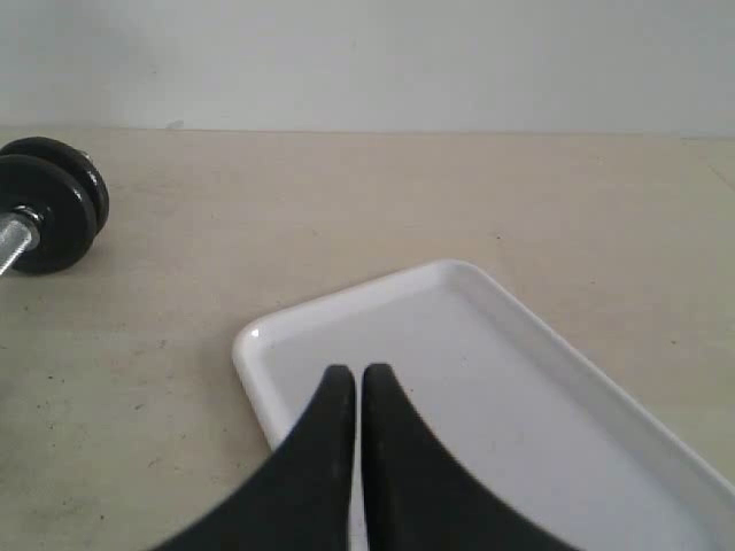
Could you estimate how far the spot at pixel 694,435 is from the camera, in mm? 325 mm.
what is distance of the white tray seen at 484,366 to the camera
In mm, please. 365 mm.
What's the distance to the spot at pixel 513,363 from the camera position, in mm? 368 mm.
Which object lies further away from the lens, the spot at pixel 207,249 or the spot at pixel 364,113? The spot at pixel 364,113.
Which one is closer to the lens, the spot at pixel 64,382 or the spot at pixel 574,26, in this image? The spot at pixel 64,382.
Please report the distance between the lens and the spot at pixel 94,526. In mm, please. 277 mm.
